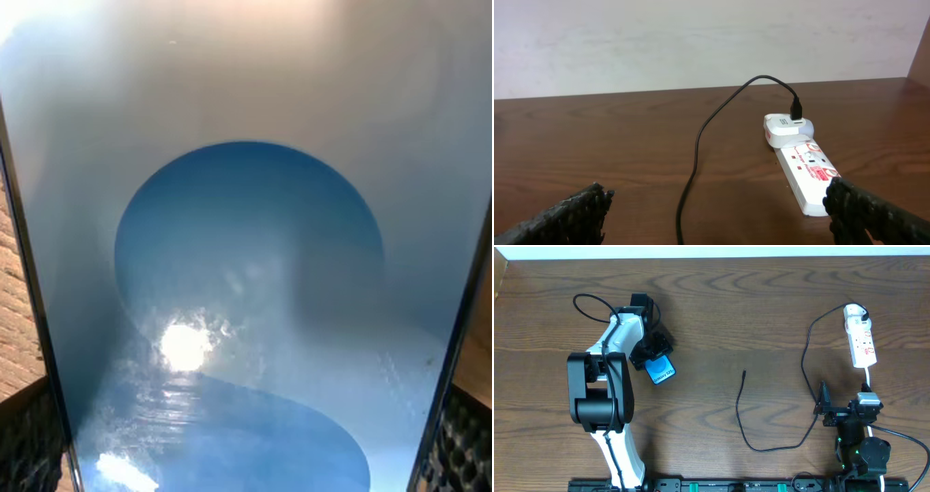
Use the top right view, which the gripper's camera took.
Question: Would you say the strip at <807, 166> is left or right of the gripper?
Answer: right

Question: Robot, how far forward along the approach axis is the strip at <807, 166> from your fingertips, in m? Number only.
Answer: 0.175

